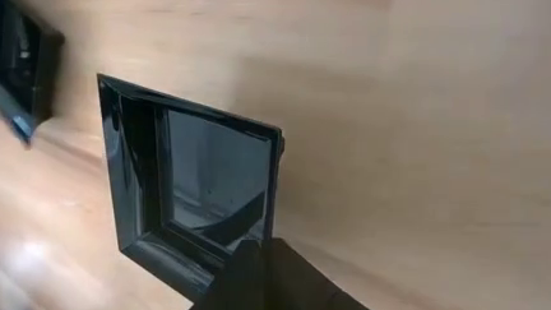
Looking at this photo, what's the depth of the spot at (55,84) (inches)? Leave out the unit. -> 7.2
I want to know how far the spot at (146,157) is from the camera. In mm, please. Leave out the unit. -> 138
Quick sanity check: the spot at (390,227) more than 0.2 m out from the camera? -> no
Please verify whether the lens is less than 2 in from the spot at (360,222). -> no
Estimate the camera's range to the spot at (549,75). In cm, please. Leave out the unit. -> 8.7
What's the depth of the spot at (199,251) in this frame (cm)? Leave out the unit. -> 13.8
